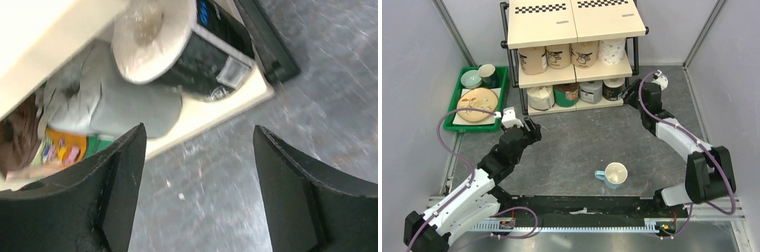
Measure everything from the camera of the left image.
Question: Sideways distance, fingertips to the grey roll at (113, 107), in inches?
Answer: Just about 3.1 in to the left.

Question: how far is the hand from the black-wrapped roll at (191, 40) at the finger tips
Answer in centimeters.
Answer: Something like 8.9 cm.

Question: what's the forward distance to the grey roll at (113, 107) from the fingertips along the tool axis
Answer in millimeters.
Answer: Around 73 mm to go.

